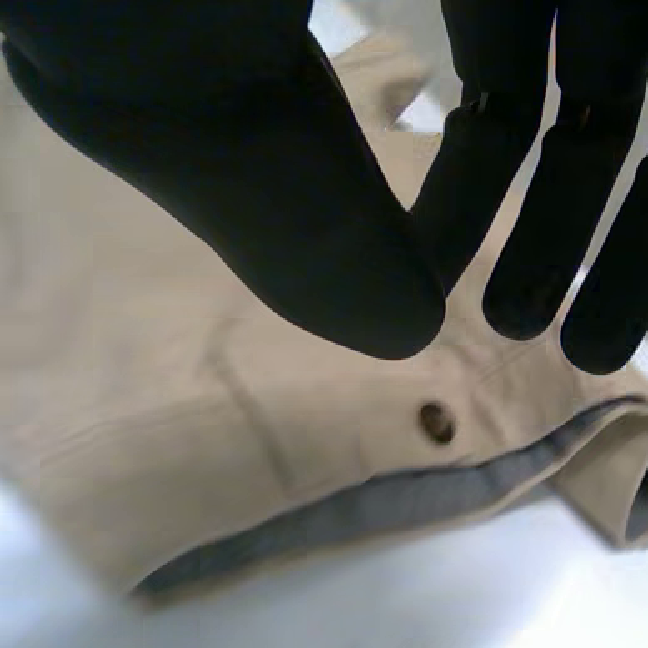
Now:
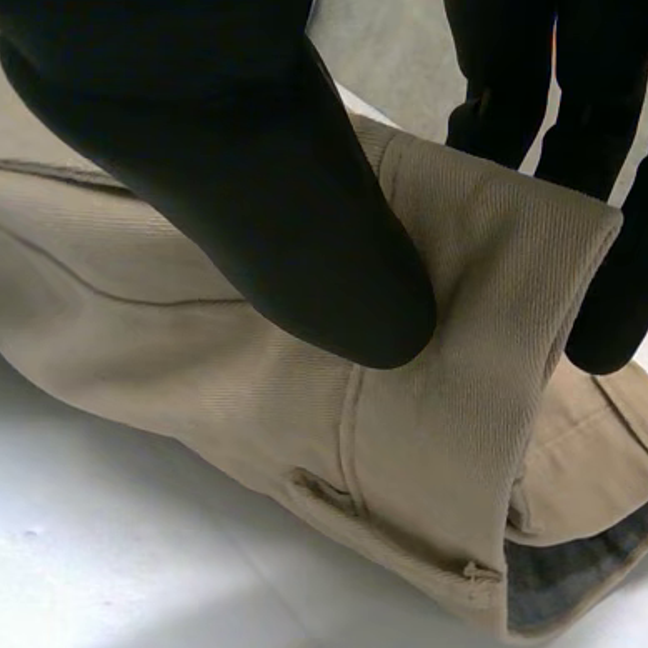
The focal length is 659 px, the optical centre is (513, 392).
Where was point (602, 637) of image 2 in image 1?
[459, 546]
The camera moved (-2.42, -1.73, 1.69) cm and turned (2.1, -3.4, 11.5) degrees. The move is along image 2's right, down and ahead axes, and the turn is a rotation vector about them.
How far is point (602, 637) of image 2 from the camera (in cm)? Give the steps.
In image 1: (459, 546)
Lens distortion: small
Without the rotation = (459, 546) rotated by (-2.1, 3.4, -11.5) degrees = (532, 575)
Disparity in x = 532 − 602 = -70 px
Pixels from centre = 532 − 513 = 19 px
Depth = (focal length × move right − pixels from centre × move ahead) / disparity = (659 × (-2.42) − 19 × 1.69) / (-70) = (-1594.78 − 32.11) / (-70) = -1626.89 / (-70) = 23.2 cm
